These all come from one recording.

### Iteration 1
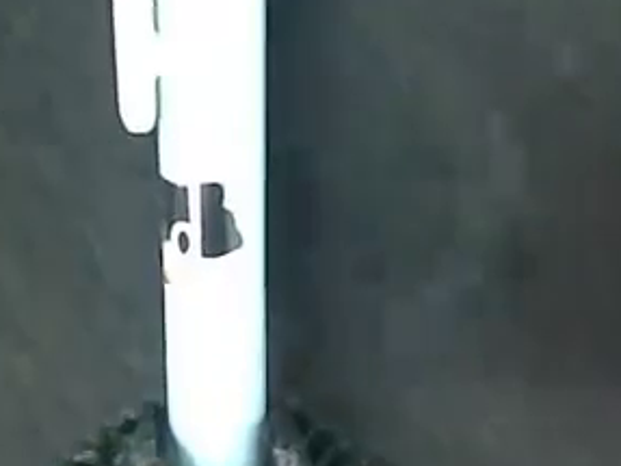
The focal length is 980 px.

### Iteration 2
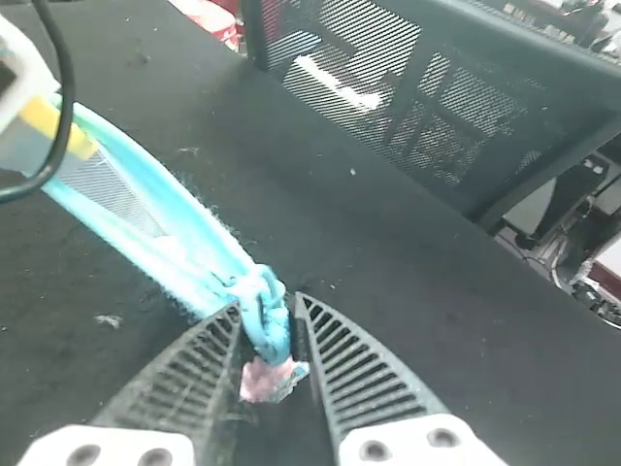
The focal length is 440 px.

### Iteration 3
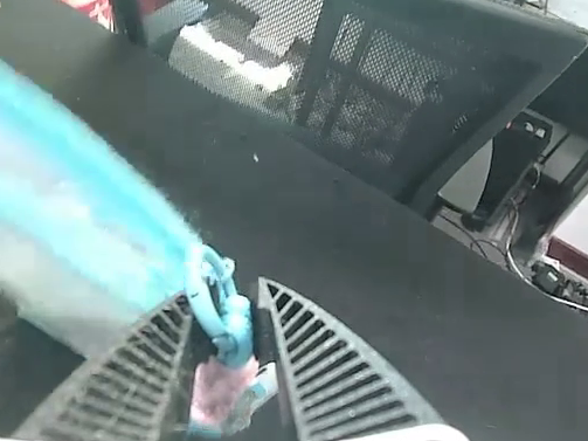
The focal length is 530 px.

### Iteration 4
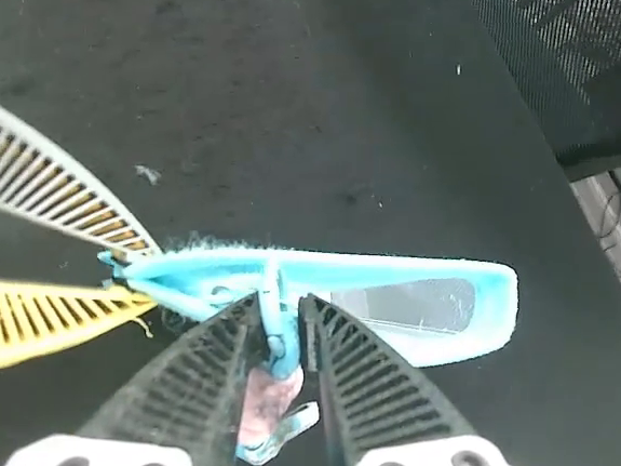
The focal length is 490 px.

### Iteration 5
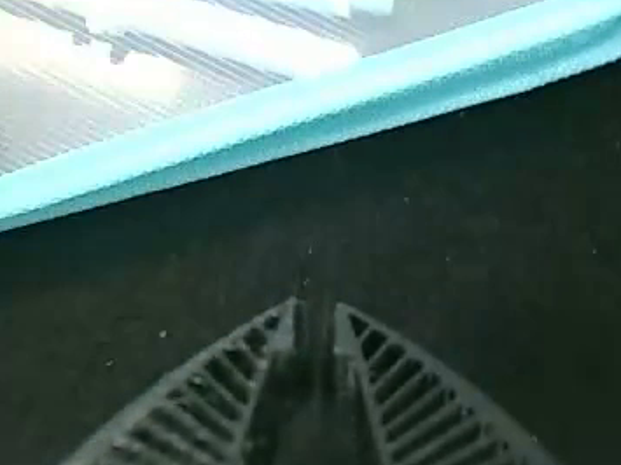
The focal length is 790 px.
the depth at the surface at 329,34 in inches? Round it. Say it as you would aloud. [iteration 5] eight inches
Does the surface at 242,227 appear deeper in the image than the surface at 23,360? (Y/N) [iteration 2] Y
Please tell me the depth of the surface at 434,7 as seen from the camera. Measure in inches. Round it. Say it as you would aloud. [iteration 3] sixteen inches
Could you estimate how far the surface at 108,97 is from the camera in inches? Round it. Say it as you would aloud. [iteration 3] nineteen inches
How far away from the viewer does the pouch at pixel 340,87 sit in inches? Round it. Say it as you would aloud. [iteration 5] seven inches
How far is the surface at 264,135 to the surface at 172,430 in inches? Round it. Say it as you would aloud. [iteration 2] seventeen inches
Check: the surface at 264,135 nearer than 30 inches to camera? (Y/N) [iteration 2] Y
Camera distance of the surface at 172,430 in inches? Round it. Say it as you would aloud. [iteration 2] three inches
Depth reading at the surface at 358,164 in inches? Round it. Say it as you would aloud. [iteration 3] twenty-two inches
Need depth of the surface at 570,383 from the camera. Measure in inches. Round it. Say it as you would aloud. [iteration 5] seven inches
